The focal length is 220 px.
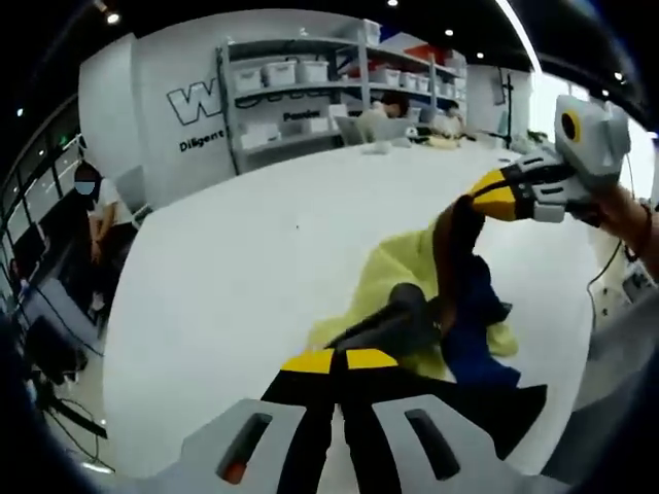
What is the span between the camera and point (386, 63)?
8.112 feet

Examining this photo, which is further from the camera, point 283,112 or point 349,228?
point 283,112

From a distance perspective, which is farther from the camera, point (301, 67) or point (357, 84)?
point (357, 84)

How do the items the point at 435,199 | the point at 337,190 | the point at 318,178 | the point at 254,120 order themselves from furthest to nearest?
1. the point at 254,120
2. the point at 318,178
3. the point at 337,190
4. the point at 435,199

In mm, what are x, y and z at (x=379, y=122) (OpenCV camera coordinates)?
(287, -779, 1211)

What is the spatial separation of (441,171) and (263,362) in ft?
2.593

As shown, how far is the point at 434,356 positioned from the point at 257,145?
207.1 cm

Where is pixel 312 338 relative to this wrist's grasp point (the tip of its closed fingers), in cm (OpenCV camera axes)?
(-2.2, 5.6, 11.2)

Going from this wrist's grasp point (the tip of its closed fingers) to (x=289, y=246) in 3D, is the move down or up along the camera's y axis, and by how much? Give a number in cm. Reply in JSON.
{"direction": "up", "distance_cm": 4.9}

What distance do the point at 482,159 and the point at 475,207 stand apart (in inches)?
41.85

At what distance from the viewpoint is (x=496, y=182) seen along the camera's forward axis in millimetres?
156

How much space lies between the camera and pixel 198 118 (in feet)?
5.658

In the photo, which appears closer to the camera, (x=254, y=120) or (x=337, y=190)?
(x=337, y=190)

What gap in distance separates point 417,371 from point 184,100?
8.907 feet

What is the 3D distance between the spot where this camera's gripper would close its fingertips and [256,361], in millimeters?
155

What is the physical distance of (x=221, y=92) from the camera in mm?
1706

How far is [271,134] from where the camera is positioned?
198.0cm

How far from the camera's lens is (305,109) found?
7.855 ft

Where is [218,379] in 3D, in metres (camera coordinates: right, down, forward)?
(-0.136, 0.158, 0.197)

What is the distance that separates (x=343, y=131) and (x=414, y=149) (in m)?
0.976

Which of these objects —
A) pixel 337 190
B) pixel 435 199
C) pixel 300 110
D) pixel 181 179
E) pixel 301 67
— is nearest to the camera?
pixel 435 199

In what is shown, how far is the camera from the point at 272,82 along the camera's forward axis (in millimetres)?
1534

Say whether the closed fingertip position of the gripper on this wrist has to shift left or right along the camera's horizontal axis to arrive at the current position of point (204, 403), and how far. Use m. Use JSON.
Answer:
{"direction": "left", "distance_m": 0.146}

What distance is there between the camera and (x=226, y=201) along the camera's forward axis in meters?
0.633

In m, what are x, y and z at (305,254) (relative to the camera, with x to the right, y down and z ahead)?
(-0.050, 0.015, 0.375)

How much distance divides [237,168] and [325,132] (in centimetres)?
109.2

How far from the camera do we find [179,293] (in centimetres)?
31.3
